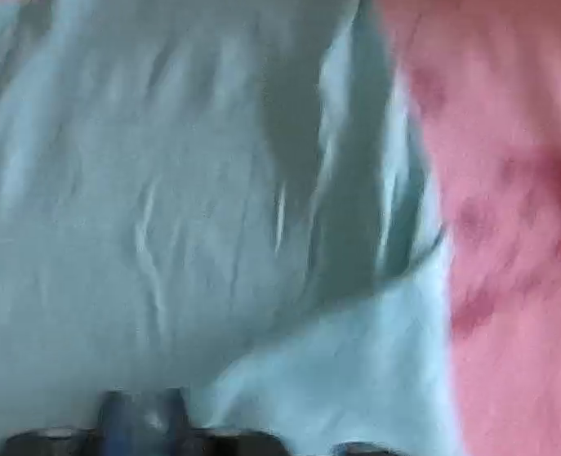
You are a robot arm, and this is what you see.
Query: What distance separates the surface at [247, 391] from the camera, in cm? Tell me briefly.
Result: The surface at [247, 391] sits 18.0 cm from the camera.
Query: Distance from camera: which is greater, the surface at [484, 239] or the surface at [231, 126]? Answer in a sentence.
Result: Of the surface at [484, 239] and the surface at [231, 126], the more distant from the viewpoint is the surface at [231, 126].
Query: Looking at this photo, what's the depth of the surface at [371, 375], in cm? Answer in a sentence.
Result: In camera coordinates, the surface at [371, 375] has a depth of 18.1 cm.
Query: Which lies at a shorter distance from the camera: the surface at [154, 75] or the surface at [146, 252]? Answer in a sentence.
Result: Between the surface at [154, 75] and the surface at [146, 252], the lens is nearest to the surface at [146, 252].
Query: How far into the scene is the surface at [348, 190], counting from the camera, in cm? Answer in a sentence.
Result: The distance from the camera to the surface at [348, 190] comes out to 22.6 cm.
